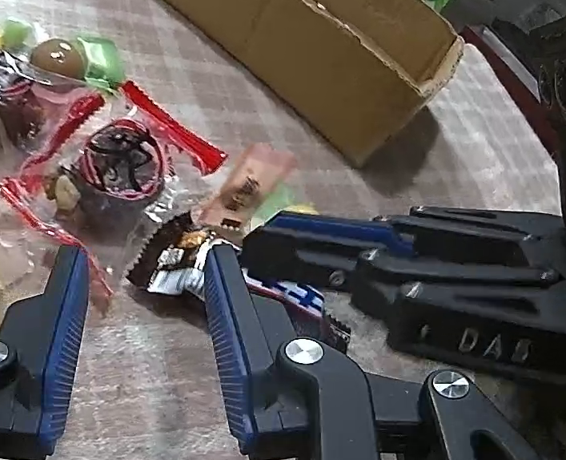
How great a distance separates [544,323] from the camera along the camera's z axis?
0.113m

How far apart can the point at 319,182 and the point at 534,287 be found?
15.1 cm

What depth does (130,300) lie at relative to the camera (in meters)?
0.169

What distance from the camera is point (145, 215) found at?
0.179m

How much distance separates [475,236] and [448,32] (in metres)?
0.248

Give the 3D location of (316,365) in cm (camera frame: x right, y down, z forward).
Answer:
(0.7, 2.3, 8.3)

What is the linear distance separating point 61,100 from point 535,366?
0.185 m

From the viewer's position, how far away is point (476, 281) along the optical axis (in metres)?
0.136

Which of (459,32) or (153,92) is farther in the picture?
(459,32)

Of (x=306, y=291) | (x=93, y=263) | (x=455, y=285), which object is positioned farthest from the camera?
(x=306, y=291)

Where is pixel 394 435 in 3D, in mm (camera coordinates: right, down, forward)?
(21, 35, 79)

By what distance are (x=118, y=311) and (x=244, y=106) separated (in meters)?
0.147

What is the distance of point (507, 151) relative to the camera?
44.3cm

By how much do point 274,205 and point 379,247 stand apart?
3.01 inches

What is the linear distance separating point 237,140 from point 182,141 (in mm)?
50

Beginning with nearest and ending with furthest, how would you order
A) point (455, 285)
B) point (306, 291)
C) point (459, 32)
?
point (455, 285)
point (306, 291)
point (459, 32)

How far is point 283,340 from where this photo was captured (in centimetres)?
9.3

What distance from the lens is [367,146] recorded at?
10.98 inches

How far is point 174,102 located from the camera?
24.0cm

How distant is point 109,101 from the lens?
0.613ft

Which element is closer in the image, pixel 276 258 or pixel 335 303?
pixel 276 258

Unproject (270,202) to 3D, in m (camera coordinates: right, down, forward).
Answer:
(-0.006, -0.013, 0.232)
